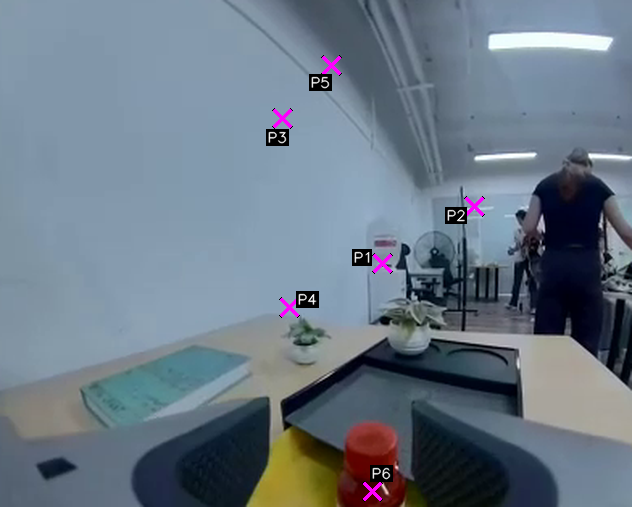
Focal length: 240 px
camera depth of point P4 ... 4ft
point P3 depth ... 4ft
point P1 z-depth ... 7ft
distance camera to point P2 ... 15ft
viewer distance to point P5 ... 6ft
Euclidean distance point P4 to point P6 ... 4ft
